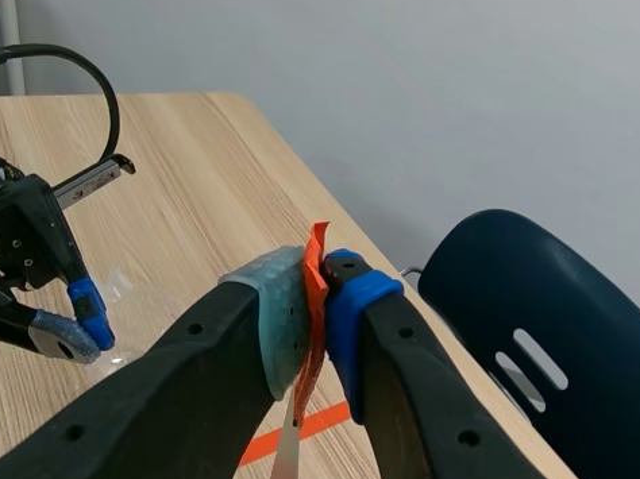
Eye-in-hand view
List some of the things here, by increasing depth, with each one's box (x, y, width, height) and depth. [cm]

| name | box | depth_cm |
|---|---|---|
| orange tape strip | [239, 401, 111, 66] | 48.9 |
| clear plastic bag | [86, 269, 100, 113] | 55.4 |

